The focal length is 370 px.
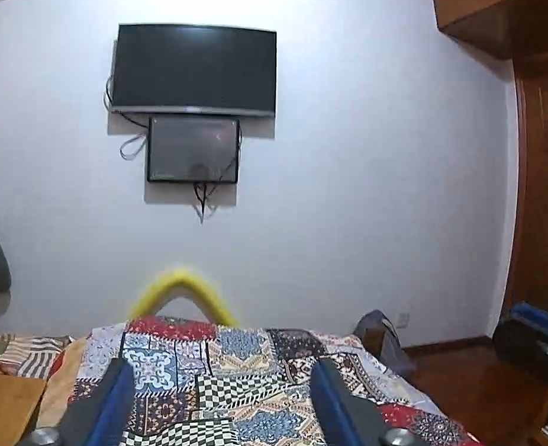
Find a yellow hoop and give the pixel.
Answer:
[186, 284]

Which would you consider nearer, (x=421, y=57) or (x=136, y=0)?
(x=136, y=0)

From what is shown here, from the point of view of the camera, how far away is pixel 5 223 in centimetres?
138.3

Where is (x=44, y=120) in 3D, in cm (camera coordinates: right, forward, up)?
(-103.1, 140.4, 51.5)

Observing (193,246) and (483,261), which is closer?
(193,246)

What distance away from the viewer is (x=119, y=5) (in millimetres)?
1438

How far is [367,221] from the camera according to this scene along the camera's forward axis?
1892mm

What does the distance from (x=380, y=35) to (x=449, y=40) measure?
0.576 m

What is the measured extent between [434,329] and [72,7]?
2763 mm

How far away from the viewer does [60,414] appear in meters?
0.559

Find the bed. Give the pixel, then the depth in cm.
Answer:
(163, 384), 72.5 cm

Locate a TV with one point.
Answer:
(192, 70)

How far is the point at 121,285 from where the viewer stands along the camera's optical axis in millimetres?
1574

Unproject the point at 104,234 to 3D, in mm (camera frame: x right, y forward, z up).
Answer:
(-767, 1535, -40)

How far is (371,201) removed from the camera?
1886 millimetres

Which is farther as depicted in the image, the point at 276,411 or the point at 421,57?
the point at 421,57

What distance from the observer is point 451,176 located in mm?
2035

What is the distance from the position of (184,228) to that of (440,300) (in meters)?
1.617

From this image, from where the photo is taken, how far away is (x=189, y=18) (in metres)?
1.540

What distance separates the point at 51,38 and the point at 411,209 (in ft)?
6.817
